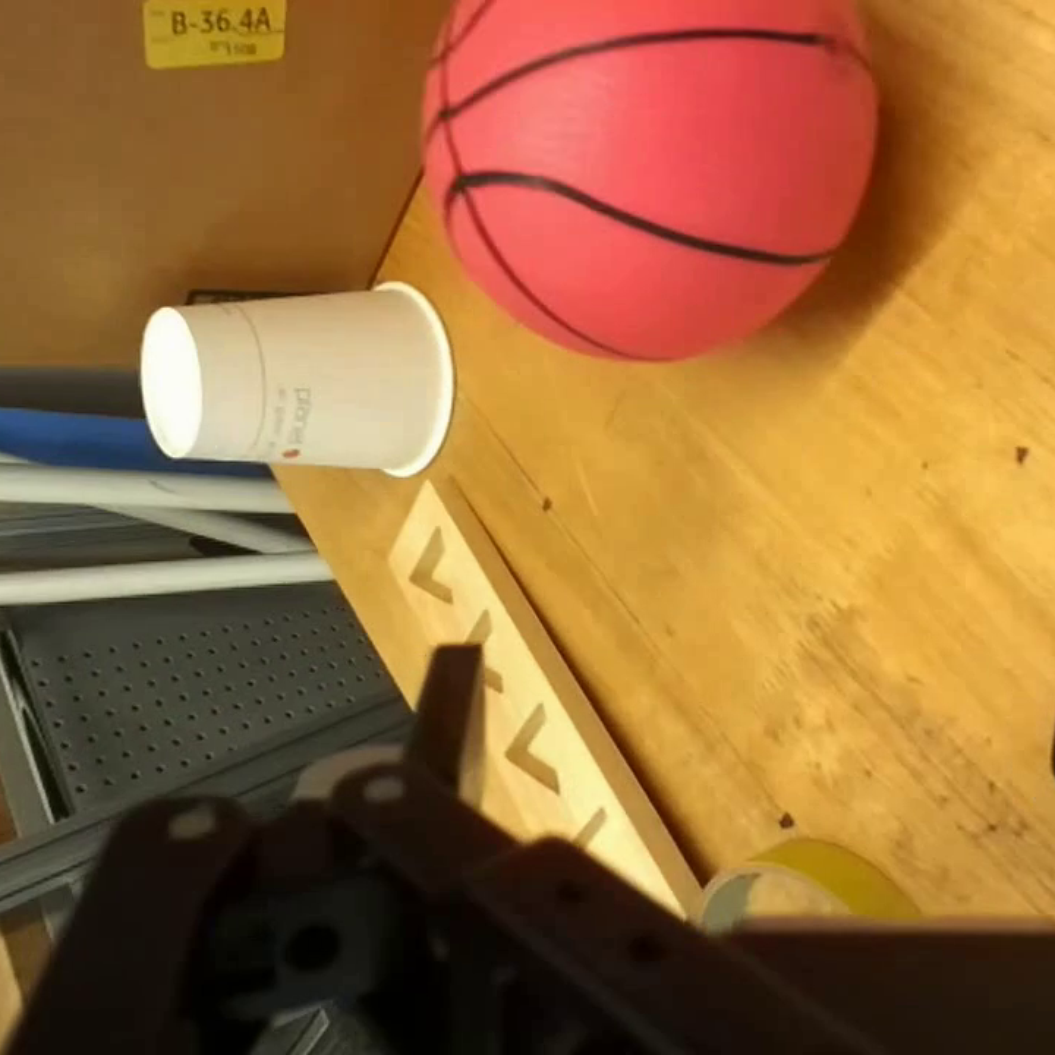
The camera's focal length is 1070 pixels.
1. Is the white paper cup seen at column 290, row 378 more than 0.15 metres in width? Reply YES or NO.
NO
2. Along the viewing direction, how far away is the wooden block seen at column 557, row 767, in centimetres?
Depth: 41.0 centimetres.
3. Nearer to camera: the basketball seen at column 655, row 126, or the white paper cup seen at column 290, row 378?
The basketball is nearer the lens.
